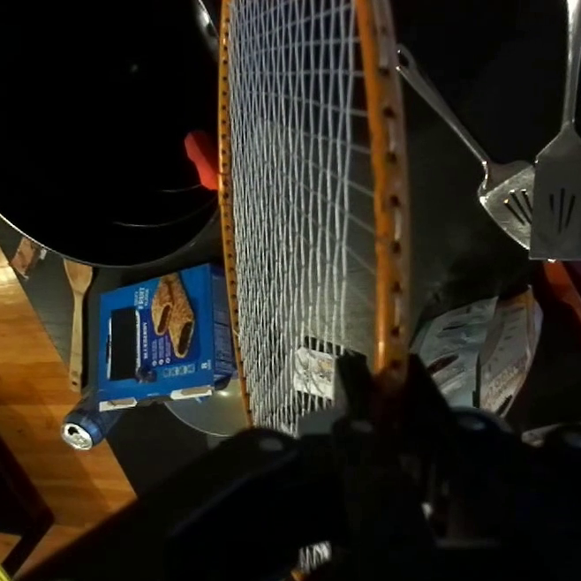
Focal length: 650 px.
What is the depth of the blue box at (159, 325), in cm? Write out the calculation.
Real size ≈ 16.8 cm
Edges: (153, 279), (170, 398)
Size in pixels = √((170 - 153)² + (398 - 279)²) = 120 px
Depth = focal length × real size / size in pixels = 650 × 16.8 / 120 = 91.0 cm
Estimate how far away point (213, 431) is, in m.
0.977
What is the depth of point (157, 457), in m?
1.161
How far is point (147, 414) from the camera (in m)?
1.103
